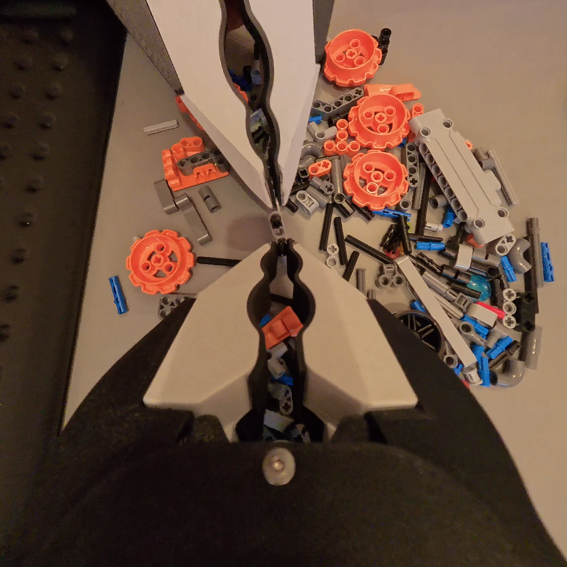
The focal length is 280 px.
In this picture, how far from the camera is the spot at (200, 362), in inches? Close to 2.9 in.
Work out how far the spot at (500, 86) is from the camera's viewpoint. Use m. I'd say 0.193 m.
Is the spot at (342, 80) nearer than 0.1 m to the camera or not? No
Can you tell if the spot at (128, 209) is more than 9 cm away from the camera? Yes
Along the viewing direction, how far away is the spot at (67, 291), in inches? 6.5 in.
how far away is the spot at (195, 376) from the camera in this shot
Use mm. It's roughly 70 mm from the lens.
